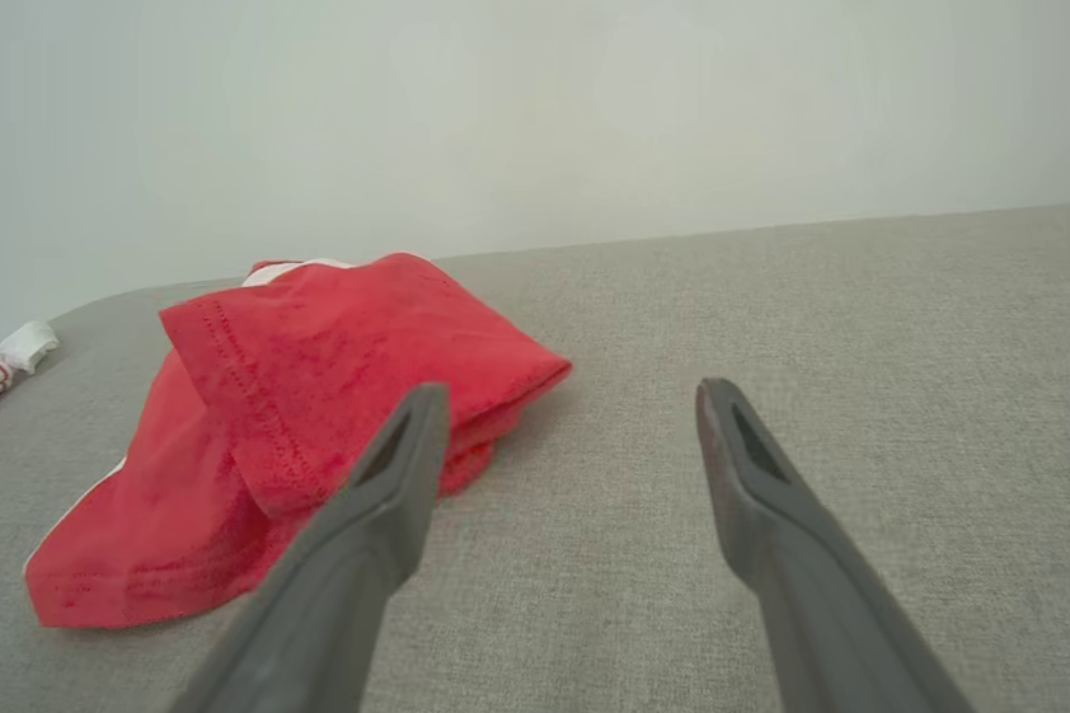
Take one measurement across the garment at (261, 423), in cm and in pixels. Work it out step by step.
True size ≈ 19.6 cm
Endpoints: (59, 521), (496, 311)
Size in the image = √((496 - 59)² + (521 - 311)²) = 485 px
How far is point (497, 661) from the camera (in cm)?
19.2
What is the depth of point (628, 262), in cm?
40.9
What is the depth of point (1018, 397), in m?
0.24
